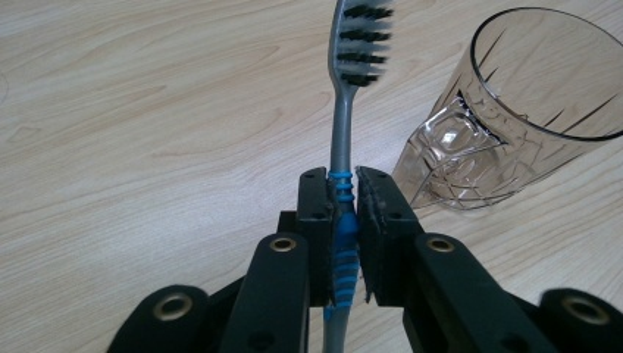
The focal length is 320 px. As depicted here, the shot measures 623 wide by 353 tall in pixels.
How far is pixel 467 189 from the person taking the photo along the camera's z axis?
0.610ft

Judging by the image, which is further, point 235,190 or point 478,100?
point 235,190

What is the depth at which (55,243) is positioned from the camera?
0.649ft

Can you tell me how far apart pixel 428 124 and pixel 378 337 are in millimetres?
124

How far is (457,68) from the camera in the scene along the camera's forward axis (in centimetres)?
15.6

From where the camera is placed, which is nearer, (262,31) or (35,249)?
(35,249)

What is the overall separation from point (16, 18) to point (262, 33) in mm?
210

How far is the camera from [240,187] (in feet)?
0.719

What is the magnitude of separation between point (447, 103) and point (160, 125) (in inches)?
7.71

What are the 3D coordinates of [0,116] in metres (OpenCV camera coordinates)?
(-0.228, -0.044, 0.233)

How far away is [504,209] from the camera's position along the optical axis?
0.725 feet

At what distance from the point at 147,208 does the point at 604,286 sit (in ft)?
0.984

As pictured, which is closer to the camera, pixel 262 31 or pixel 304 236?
pixel 304 236

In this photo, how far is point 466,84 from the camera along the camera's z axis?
14.3cm

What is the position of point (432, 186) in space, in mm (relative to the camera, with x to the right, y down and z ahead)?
(78, 6, 205)

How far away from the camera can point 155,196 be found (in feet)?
0.701

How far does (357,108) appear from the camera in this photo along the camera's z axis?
0.825ft
